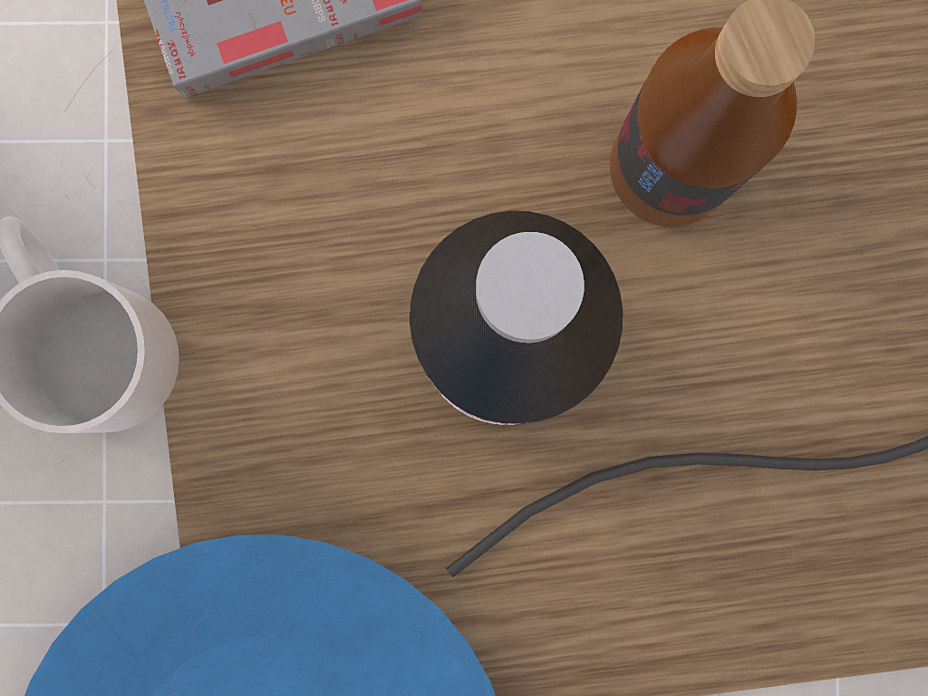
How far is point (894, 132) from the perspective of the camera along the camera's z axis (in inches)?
28.10

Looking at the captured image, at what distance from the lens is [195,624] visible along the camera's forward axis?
2.274 ft

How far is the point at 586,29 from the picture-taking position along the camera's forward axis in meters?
0.717

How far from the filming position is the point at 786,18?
483 mm

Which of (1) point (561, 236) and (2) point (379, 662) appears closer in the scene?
(1) point (561, 236)

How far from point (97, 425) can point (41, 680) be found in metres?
0.132

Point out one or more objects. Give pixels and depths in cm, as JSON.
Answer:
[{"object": "bottle", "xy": [711, 113], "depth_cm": 53.6}]

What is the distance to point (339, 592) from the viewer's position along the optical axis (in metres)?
0.687

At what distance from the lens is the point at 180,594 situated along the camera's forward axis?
68.6 centimetres

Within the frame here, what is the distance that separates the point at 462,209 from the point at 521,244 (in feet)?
1.005

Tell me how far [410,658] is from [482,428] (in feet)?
0.372

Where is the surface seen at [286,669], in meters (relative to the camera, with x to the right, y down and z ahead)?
(-0.084, 0.152, 0.696)

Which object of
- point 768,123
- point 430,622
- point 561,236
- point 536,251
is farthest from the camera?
point 430,622

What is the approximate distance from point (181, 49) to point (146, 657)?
0.939 ft

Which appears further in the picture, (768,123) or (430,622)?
(430,622)

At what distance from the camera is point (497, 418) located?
518mm

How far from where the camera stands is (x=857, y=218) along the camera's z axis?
711 millimetres

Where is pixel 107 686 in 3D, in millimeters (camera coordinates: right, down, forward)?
(-167, 159, 689)
